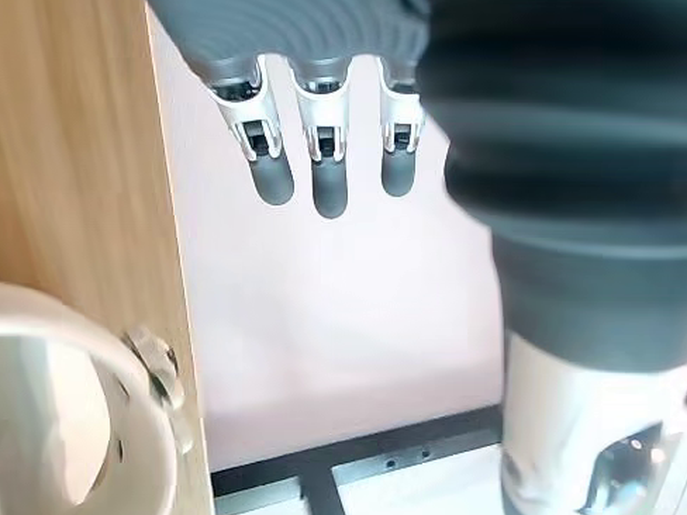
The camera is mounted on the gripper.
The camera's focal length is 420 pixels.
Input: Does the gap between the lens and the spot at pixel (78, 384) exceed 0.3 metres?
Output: no
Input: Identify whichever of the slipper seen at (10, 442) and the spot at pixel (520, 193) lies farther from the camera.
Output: the slipper seen at (10, 442)
